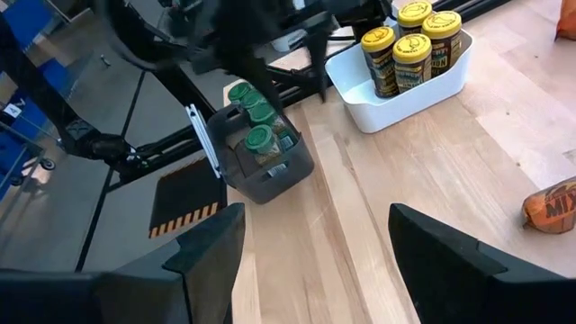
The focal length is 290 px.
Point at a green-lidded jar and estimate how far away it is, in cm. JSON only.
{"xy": [265, 116], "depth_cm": 43.5}
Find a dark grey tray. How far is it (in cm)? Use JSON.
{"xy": [247, 176], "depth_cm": 43.8}
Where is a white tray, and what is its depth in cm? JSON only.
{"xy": [376, 112], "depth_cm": 44.2}
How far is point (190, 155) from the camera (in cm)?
66.1
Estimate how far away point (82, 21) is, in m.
4.129
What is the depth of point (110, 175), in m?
2.457
